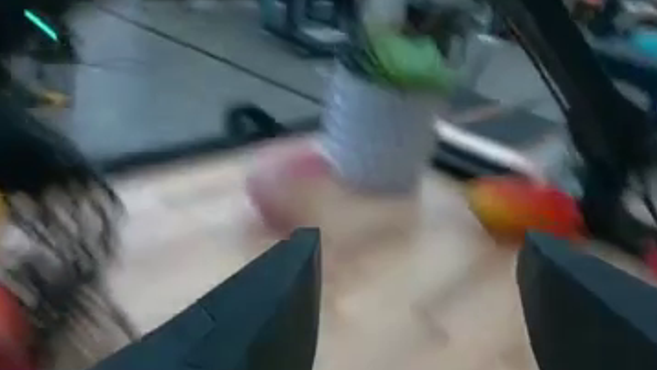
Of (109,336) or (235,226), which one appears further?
(235,226)

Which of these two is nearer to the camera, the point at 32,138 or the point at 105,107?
the point at 32,138

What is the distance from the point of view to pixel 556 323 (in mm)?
88

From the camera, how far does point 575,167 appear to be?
626 mm

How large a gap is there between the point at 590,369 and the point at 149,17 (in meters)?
5.342

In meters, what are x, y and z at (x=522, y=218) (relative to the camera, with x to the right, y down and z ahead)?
(0.200, 0.035, 0.604)

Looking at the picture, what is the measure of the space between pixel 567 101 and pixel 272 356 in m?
0.539

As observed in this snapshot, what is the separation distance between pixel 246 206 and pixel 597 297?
0.541 meters

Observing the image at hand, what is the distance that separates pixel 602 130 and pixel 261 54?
13.906 feet

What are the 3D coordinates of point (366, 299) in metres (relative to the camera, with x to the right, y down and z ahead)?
(0.032, 0.093, 0.489)

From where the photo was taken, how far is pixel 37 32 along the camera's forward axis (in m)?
0.325

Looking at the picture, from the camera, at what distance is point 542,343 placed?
0.308 ft

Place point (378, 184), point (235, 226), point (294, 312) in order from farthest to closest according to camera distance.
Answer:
point (378, 184) > point (235, 226) > point (294, 312)

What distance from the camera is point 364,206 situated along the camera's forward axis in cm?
64.3

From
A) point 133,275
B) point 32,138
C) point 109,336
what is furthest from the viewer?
point 133,275

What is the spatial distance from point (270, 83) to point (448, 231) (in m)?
3.458

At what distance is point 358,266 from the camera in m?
0.534

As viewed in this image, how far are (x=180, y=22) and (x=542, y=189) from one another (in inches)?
189.44

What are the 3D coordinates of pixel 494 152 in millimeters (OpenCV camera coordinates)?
(238, -46, 835)

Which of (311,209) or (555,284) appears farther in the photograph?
(311,209)

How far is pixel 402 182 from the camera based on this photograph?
0.672 m

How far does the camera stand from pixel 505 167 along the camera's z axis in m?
0.767

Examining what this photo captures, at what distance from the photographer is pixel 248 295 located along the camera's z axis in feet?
0.257
